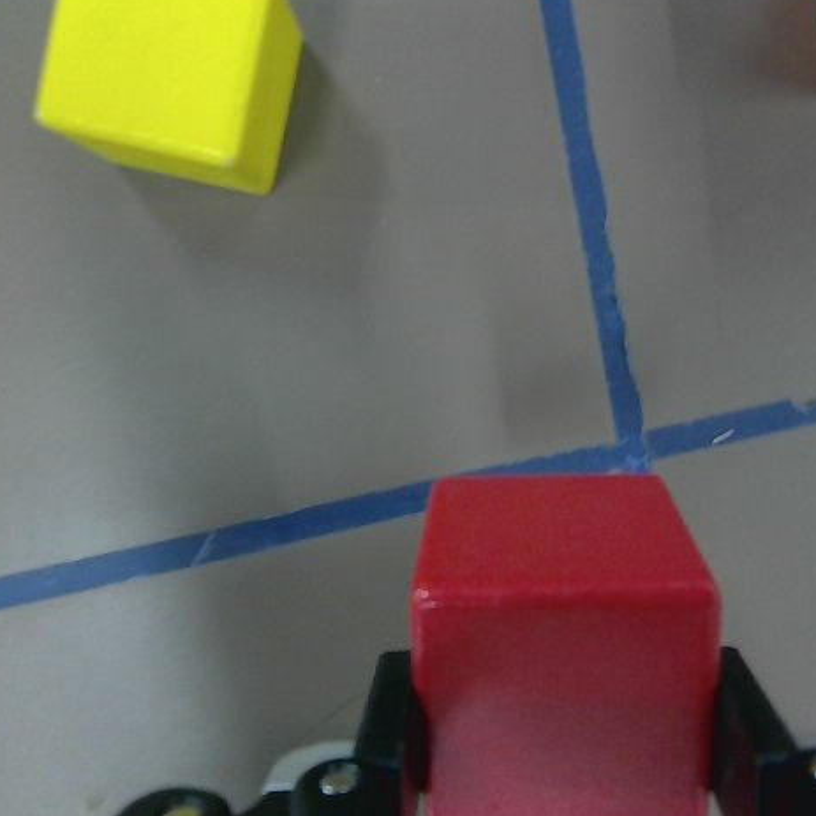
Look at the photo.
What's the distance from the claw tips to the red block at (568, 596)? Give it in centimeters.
It's 3.9 centimeters.

